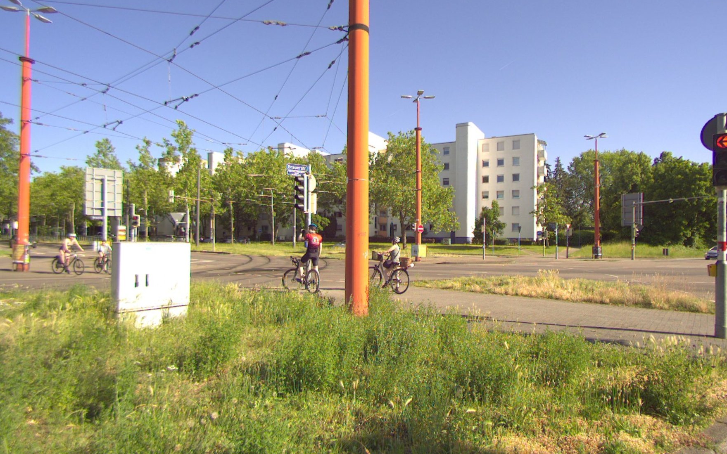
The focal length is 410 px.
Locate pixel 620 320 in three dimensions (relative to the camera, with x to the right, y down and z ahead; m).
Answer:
(4.75, 1.66, 7.31)

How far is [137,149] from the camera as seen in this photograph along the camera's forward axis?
51.3 meters

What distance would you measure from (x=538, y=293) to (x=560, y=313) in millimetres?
3072

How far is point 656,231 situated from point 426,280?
57894 mm

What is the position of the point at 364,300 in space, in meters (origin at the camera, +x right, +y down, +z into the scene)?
(0.03, 1.31, 7.54)

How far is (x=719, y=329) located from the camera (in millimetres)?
6318

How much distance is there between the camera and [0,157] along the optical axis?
61689 mm

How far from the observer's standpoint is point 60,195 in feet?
204

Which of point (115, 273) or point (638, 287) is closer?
point (115, 273)

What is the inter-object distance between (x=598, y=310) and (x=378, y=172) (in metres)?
46.5

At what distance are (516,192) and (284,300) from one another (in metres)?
68.3

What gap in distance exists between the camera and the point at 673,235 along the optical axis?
57806 millimetres

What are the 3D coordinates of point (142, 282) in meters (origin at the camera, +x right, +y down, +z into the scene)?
(-3.67, 0.90, 6.90)

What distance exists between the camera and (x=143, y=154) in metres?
51.3

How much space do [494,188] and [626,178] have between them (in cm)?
2500

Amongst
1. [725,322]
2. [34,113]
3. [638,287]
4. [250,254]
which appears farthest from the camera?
[250,254]

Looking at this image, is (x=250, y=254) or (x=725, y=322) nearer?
(x=725, y=322)

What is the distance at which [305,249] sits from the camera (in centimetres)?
1184

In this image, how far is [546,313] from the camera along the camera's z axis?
8.10 meters

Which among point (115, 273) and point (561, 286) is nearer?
point (115, 273)

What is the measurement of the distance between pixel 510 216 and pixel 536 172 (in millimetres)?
10386

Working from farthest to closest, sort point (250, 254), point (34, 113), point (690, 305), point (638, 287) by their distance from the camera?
point (250, 254), point (34, 113), point (638, 287), point (690, 305)

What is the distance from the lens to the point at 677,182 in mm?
54786
